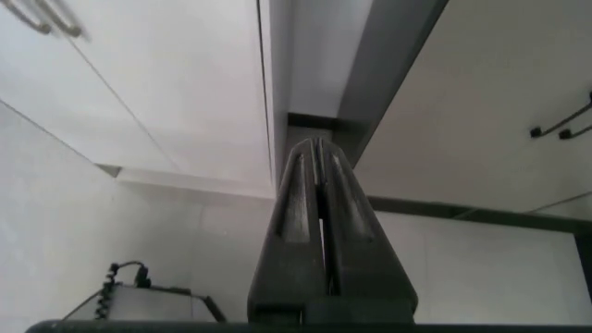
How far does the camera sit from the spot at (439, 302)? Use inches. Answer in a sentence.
The spot at (439, 302) sits 39.0 in from the camera.
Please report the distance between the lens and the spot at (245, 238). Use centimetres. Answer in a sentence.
The spot at (245, 238) is at a depth of 98.7 cm.
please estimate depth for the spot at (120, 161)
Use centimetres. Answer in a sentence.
The distance from the camera to the spot at (120, 161) is 101.6 cm.
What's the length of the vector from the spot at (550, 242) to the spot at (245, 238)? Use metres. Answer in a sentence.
In the real scene, the spot at (550, 242) and the spot at (245, 238) are separated by 1.078 m, point to point.
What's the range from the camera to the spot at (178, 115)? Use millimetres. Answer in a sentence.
The z-distance from the camera to the spot at (178, 115) is 671 mm.
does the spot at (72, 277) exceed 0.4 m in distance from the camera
yes
